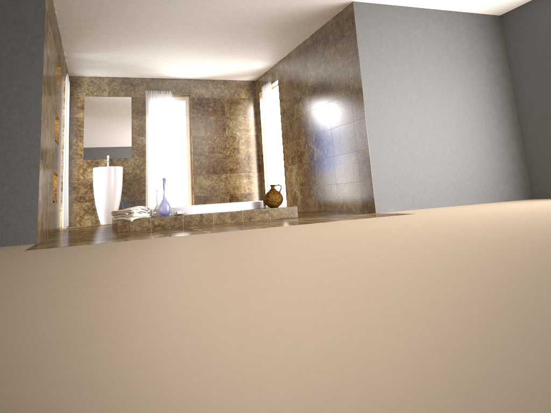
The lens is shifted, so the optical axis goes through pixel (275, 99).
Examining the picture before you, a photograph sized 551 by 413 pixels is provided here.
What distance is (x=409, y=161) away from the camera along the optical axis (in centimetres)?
542

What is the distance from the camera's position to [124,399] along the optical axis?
0.63 meters

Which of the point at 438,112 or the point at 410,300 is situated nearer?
the point at 410,300

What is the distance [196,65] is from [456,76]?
4.13m

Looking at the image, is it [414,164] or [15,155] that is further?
[414,164]

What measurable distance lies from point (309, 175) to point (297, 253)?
15.5ft

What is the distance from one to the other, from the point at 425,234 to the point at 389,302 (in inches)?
62.4

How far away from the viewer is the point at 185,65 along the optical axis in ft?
25.5

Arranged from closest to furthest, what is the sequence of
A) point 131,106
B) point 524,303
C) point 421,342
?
point 421,342 → point 524,303 → point 131,106

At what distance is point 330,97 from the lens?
20.2ft

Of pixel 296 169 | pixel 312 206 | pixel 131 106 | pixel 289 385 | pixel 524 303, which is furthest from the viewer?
pixel 131 106

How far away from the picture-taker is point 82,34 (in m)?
6.10

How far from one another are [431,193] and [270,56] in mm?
3416

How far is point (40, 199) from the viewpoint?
4108 mm

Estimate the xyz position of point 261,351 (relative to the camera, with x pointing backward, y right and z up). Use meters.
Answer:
(-0.78, -0.02, -0.43)

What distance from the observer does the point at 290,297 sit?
3.90 feet

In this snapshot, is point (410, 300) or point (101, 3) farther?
point (101, 3)

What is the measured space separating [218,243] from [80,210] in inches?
221

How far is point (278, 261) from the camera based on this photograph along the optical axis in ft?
6.12

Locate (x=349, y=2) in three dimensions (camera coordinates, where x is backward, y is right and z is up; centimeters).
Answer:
(-567, 90, 118)

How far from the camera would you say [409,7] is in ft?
19.4

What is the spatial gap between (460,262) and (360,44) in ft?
13.7

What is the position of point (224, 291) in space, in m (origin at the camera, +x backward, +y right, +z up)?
(-1.32, -0.15, -0.55)
